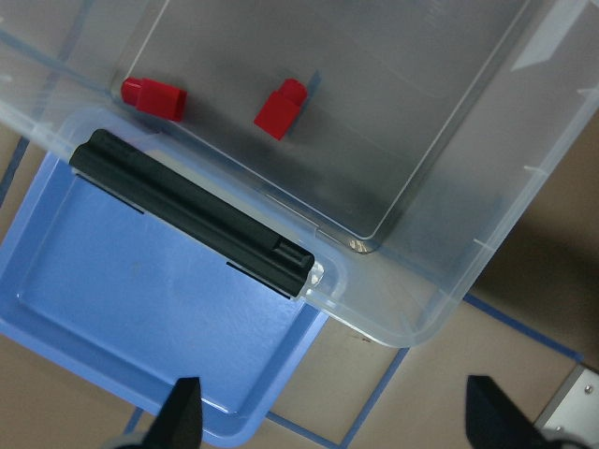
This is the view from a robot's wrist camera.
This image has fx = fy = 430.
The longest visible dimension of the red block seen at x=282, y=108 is 59 mm.
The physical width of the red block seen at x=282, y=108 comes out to 32 mm.
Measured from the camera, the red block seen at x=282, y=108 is 415 mm away.
